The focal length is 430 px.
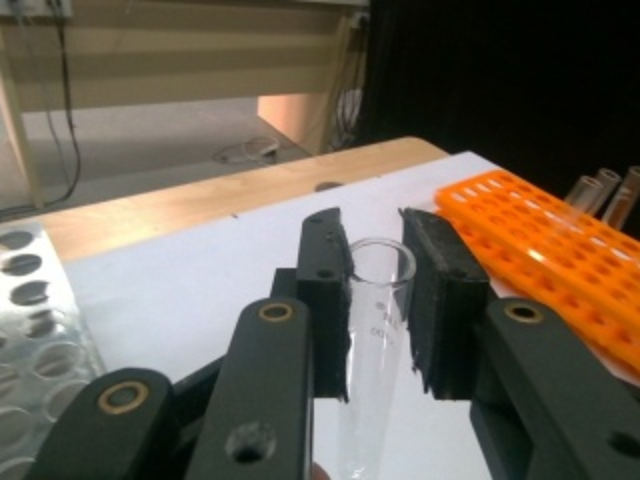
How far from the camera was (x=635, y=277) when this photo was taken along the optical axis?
1.178 feet

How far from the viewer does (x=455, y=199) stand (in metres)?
0.418

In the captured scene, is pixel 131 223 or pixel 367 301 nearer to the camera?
pixel 367 301

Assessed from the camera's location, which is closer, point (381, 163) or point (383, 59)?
point (381, 163)

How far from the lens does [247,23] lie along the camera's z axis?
5.064 ft

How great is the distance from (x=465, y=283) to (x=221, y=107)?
100.20 inches

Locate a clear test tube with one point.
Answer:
(375, 331)

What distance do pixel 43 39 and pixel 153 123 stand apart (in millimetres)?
924

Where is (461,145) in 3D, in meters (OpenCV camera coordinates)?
(0.459, -0.310, 1.402)

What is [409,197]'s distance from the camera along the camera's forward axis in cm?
50.6

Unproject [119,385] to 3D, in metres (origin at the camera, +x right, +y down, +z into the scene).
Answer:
(-0.028, 0.020, 0.061)

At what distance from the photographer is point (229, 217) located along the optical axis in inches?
16.35

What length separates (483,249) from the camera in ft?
1.322

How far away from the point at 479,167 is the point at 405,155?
0.352 ft

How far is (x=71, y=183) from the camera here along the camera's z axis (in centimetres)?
157.7

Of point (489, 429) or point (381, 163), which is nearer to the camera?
point (489, 429)

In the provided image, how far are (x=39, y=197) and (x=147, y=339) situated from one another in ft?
4.786

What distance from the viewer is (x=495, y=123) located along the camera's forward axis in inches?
50.45
